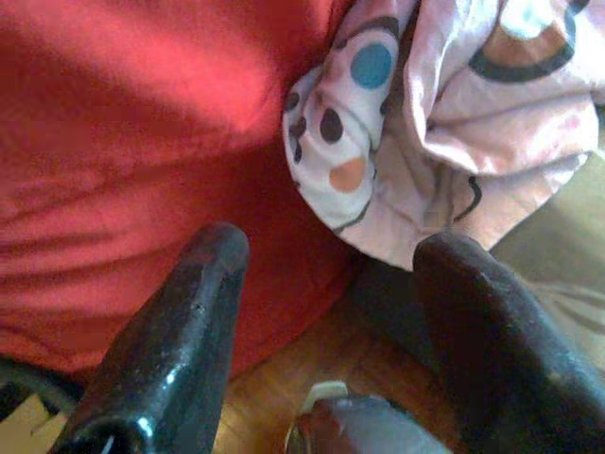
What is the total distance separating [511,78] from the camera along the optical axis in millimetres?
218

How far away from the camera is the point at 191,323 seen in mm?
62

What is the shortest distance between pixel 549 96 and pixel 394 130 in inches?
3.67

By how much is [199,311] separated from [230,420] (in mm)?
546

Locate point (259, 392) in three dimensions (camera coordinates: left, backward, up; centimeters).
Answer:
(6.0, -55.8, -24.6)

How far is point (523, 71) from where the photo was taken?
0.22 metres

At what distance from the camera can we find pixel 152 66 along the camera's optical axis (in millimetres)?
146

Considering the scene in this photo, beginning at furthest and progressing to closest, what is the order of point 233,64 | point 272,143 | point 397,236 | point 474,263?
point 397,236 > point 272,143 > point 233,64 > point 474,263

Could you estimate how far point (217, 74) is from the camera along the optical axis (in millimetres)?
176

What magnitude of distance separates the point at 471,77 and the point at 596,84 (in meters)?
0.08

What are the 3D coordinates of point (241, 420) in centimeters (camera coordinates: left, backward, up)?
(8.3, -53.8, -27.8)

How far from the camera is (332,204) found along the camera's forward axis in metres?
0.26

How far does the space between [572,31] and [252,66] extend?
183mm

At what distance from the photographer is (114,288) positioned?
246 mm

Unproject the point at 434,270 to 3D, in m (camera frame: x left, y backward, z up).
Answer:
(-0.033, -0.092, -0.011)

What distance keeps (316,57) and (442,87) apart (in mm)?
79

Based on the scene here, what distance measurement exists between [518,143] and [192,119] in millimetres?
196

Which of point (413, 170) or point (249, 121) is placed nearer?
point (249, 121)

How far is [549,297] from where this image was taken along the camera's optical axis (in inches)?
12.32

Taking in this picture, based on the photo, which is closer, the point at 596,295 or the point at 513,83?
the point at 513,83

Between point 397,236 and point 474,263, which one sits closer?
point 474,263

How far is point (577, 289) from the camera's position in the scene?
29.2cm

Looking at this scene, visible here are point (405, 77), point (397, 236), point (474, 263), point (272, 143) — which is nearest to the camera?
point (474, 263)
